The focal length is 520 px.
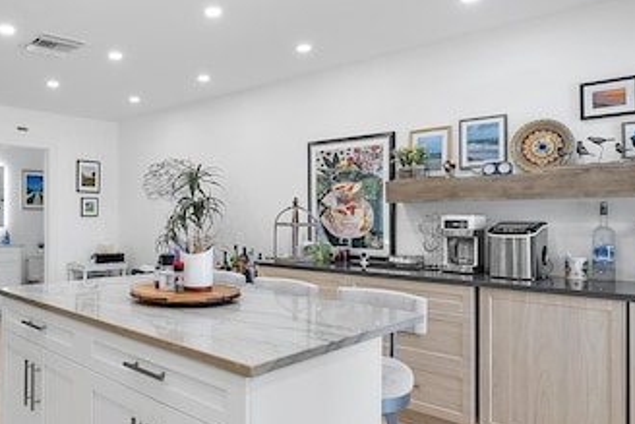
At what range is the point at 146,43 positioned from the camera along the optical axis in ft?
12.1

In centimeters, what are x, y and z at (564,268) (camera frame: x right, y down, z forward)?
(141, 34, 354)

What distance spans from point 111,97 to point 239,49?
1.97m

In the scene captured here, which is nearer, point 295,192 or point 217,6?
point 217,6

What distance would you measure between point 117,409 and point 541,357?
2264 mm

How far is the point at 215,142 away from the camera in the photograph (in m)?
5.36

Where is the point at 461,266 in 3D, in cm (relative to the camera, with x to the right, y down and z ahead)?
(86, 35, 359)

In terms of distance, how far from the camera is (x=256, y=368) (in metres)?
1.25

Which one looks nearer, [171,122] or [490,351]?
[490,351]

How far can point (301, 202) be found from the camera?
4704 millimetres

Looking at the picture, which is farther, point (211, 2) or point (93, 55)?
point (93, 55)

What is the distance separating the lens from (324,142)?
456 cm

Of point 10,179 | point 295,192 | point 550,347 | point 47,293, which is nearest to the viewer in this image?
point 47,293

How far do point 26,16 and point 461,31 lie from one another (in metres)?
2.87

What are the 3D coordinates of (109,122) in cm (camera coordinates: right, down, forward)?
(-269, -115, 635)

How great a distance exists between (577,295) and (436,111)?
64.5 inches

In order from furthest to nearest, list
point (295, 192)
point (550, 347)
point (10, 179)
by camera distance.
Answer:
point (10, 179), point (295, 192), point (550, 347)

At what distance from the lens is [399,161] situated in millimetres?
3994

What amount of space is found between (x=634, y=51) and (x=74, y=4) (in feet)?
10.5

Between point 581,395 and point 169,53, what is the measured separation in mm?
3384

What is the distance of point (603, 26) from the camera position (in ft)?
11.5

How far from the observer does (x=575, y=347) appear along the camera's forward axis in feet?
9.65

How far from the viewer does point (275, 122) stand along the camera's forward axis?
16.1 ft
